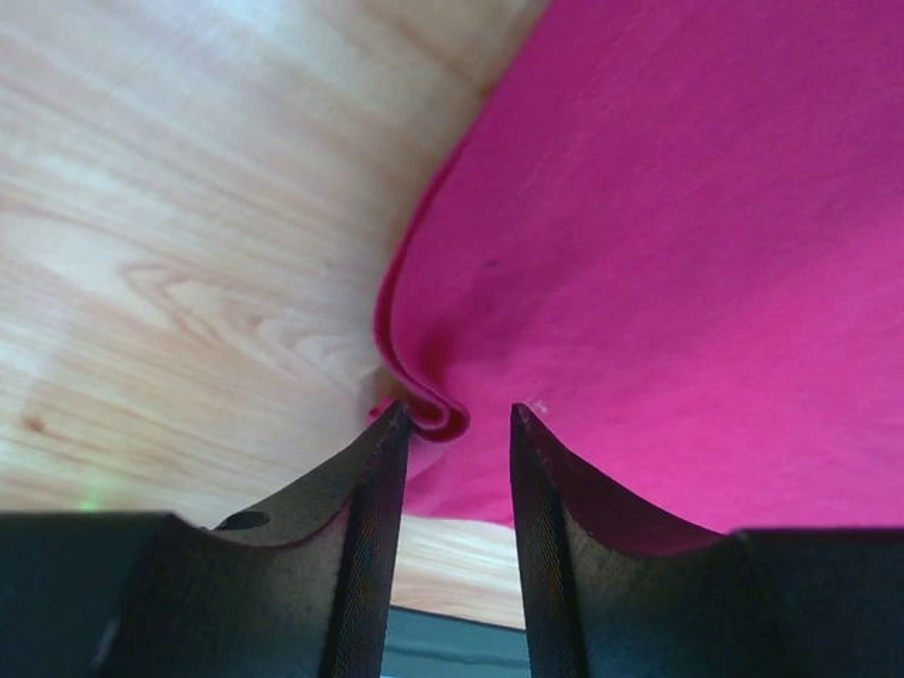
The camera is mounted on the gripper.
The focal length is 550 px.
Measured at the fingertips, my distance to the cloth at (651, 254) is 0.065 metres.
